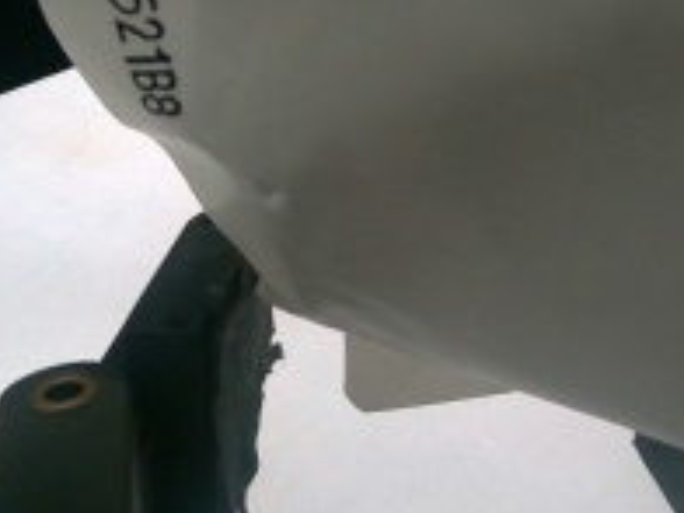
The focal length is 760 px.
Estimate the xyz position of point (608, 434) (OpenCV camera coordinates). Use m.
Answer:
(0.073, 0.048, 0.207)

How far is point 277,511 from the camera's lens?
19.0 centimetres

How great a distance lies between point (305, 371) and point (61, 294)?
0.092 meters

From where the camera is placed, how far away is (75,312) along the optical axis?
25.4 centimetres

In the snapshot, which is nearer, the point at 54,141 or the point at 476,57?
the point at 476,57

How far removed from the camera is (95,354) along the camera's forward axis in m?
0.237

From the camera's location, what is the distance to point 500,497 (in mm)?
192

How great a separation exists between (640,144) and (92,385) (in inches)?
2.11

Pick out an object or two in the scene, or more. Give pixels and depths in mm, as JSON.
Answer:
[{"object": "white printed packet", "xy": [605, 57], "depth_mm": 53}]

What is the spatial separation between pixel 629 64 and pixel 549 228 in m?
0.014

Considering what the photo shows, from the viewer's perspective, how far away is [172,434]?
7.9 centimetres

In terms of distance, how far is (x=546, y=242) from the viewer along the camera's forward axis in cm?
6.0

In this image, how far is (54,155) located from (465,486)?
0.244 meters

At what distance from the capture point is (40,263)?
27.7 cm

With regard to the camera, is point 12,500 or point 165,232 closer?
point 12,500

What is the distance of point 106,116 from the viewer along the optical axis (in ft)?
1.235

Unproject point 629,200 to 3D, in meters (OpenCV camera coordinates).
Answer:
(0.021, -0.004, 0.055)

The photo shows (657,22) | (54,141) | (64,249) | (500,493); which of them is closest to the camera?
(657,22)
